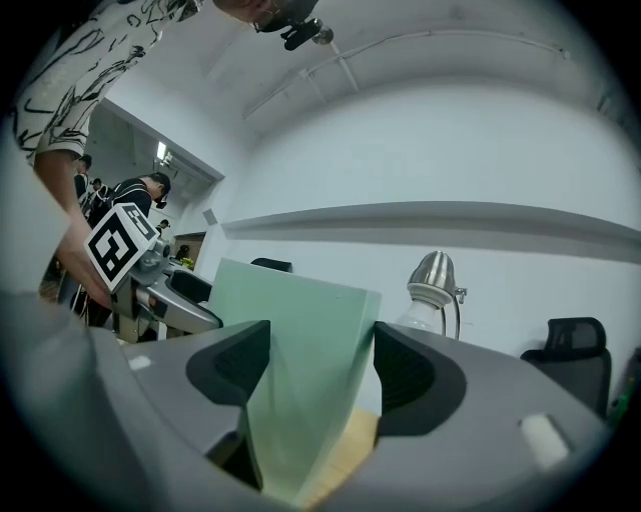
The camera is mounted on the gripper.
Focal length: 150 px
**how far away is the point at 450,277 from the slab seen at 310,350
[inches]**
I get 6.4 in.

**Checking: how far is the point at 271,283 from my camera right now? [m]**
Looks like 0.110 m.

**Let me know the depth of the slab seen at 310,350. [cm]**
About 8.4 cm.

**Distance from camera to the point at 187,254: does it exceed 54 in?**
Yes

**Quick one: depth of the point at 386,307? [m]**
About 0.653 m.

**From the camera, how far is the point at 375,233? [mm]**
Close to 795 mm.

